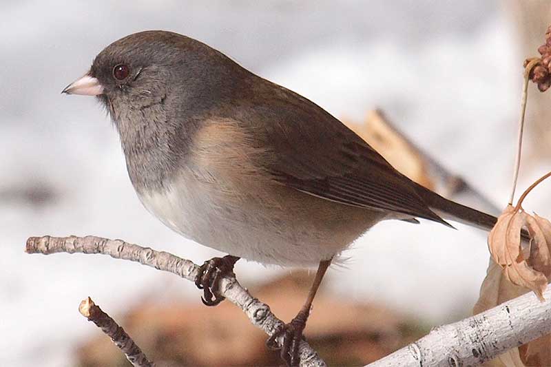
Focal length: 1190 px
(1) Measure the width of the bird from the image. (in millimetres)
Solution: 63 millimeters
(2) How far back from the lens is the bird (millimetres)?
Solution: 337 millimeters
